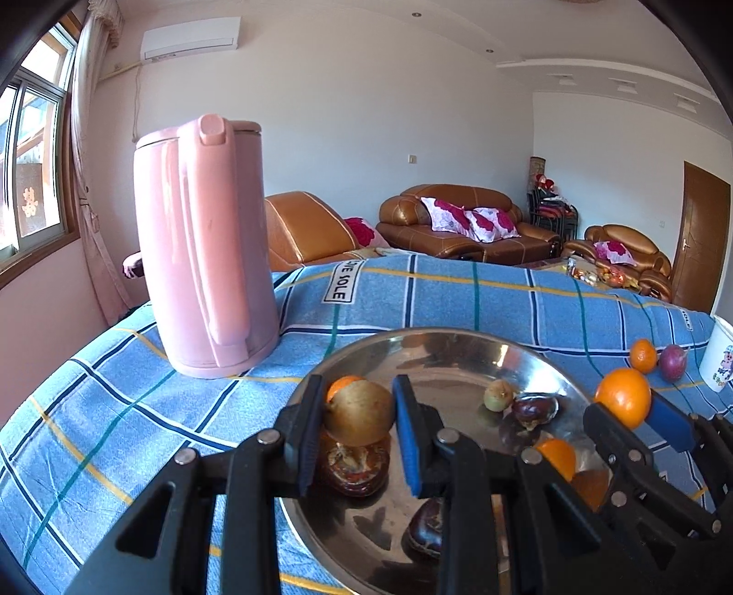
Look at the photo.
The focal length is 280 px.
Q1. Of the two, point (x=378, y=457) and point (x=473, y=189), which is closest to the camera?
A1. point (x=378, y=457)

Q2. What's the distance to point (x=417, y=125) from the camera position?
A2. about 2.35 m

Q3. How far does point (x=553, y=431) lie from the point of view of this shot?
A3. about 0.17 m

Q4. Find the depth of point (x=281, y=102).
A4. about 1.74 m

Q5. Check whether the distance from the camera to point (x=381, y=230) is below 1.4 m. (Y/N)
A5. N

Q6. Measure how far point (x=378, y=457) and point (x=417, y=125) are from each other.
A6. about 3.03 m

